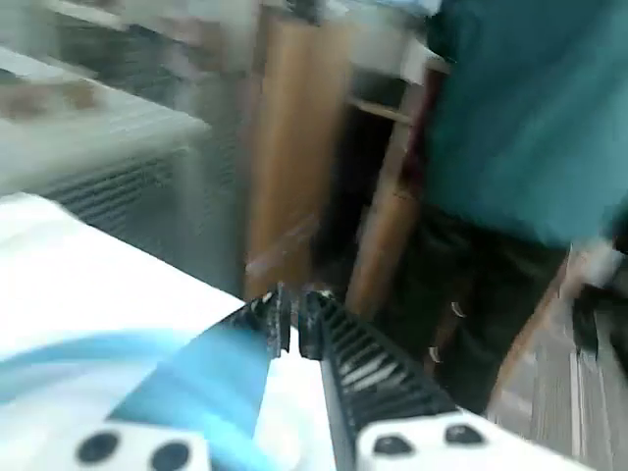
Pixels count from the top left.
(1) How far off is point column 470, row 152 from whoever took this picture? Reply in plain English.
Solution: About 84.1cm from the camera.
(2) Is it the case that point column 412, row 350 lies farther from the camera than point column 569, row 64? Write 1 for yes and 0 for no.
Solution: 1
(3) I'd like the distance from the camera to point column 470, row 392. Reply in plain English.
Solution: That's 112.5cm.
(4) Camera-to-point column 139, row 181 range? Reply in plain English.
Solution: 103.6cm or so.
(5) In terms of depth, which comes first from the camera: point column 278, row 393 or point column 237, row 210? Reply in plain English.
Solution: Looks like point column 278, row 393.
(6) Calculate the distance from point column 139, row 181 to point column 237, row 210. Reply in plain English.
Solution: roughly 34.9cm
